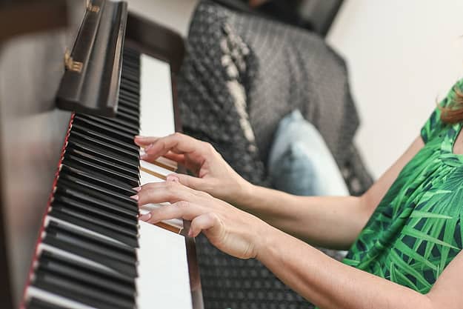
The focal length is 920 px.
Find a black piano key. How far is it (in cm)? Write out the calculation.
Position in the image: (85, 275)
Opposite edges: (38, 258), (135, 293)
Apparent size = √((135 − 38)² + (293 − 258)²) = 103 px
Actual size ≈ 8.5 cm
Distance from the camera = focal length × actual size / apparent size = 920 × 8.5 / 103 = 75.9 cm
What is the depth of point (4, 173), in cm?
68.7
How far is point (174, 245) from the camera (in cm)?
87.0
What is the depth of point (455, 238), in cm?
91.9
